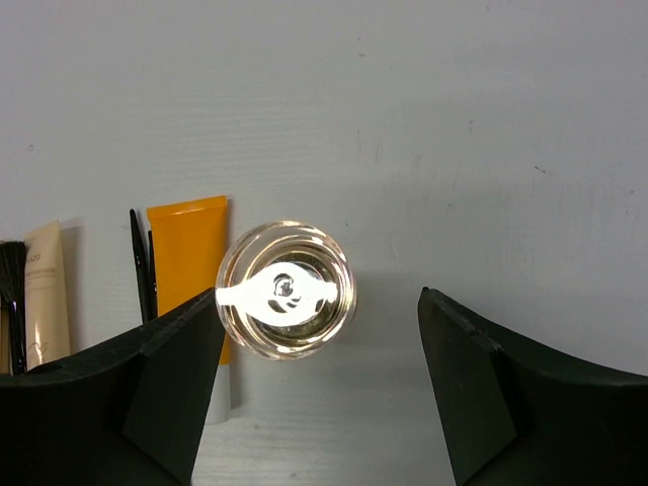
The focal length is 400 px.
If the photo were mistakenly rotated 180 degrees and then flipped left-to-right, which side of centre would the beige tube at (46, 299) be on, right or left?

left

To measure how far the soft orange tube at (189, 230) is from the gripper, holding the tape's zero end at the soft orange tube at (189, 230), which way would the tape run as seen from the camera, right or left?

right

Drawing a vertical divider line midway between the soft orange tube at (189, 230) and the beige tube at (46, 299), which side of it is the beige tube at (46, 299) on, left or right?

left

